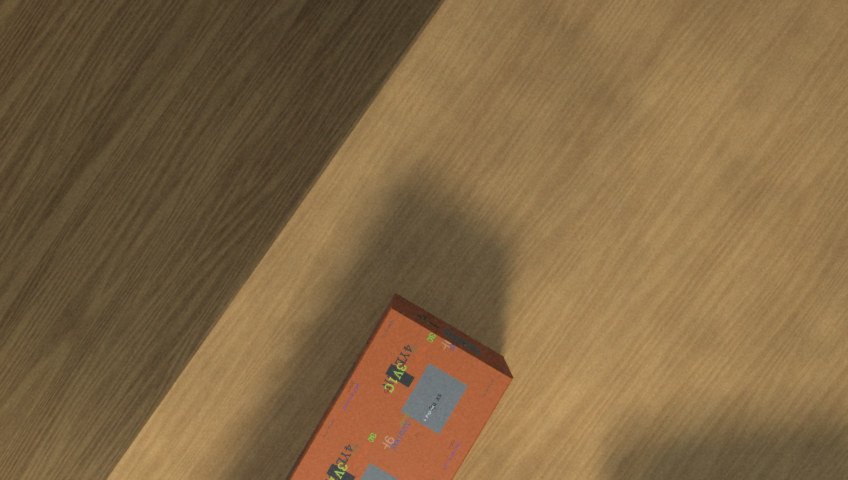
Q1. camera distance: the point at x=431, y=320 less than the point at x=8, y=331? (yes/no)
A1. yes

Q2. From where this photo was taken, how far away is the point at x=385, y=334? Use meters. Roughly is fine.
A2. 0.49m

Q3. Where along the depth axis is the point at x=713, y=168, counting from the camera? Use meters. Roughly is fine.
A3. 0.55m

